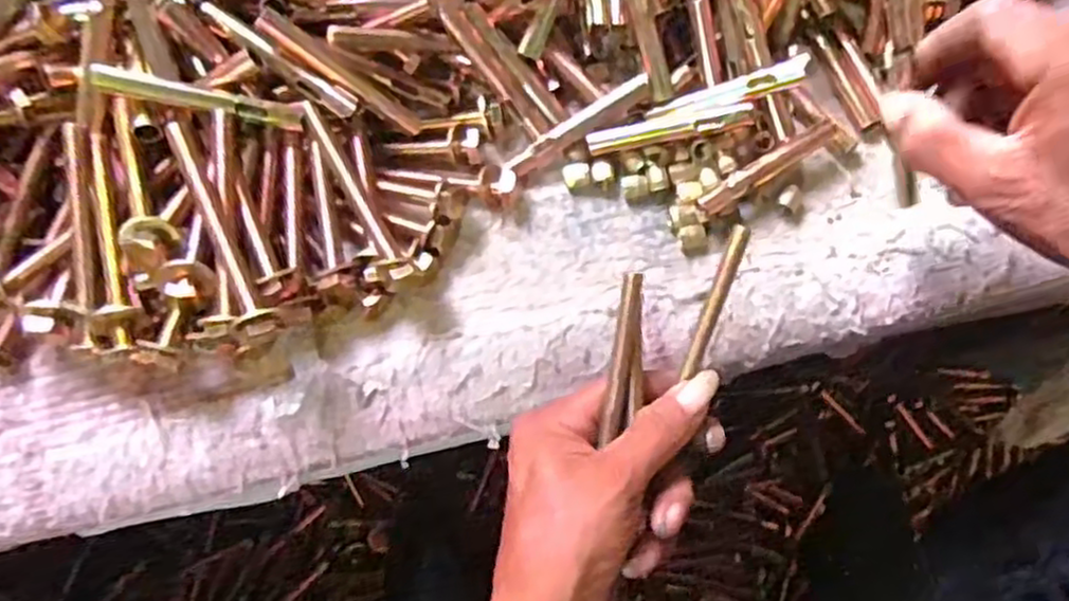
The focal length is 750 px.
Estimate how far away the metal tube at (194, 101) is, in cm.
34.1
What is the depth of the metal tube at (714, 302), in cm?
33.5
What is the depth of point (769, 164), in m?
0.378
